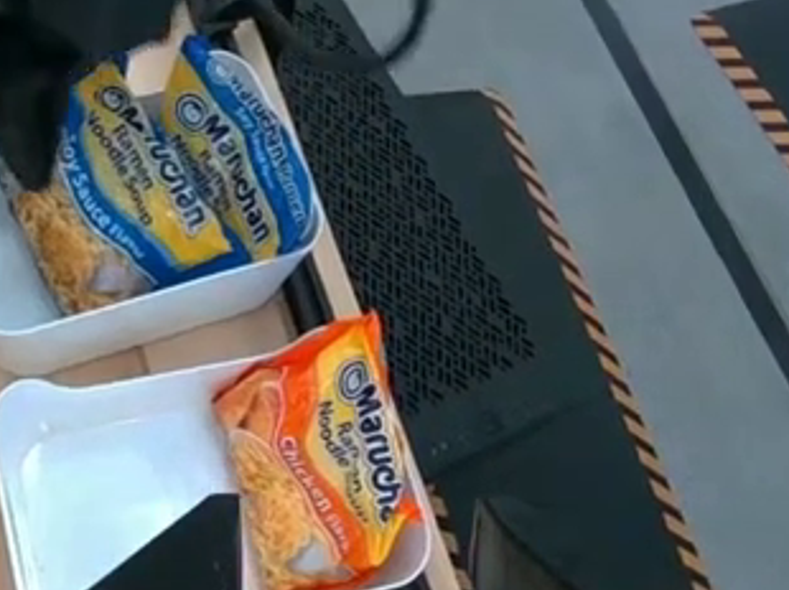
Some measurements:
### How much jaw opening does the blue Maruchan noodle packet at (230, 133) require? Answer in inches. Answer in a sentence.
Edge to edge, the blue Maruchan noodle packet at (230, 133) spans 2.2 in.

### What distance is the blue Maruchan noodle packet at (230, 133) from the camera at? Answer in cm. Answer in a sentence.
The estimated depth of the blue Maruchan noodle packet at (230, 133) from the camera is 44.6 cm.

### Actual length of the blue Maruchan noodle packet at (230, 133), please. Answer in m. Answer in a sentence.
The actual length of the blue Maruchan noodle packet at (230, 133) is close to 0.125 m.

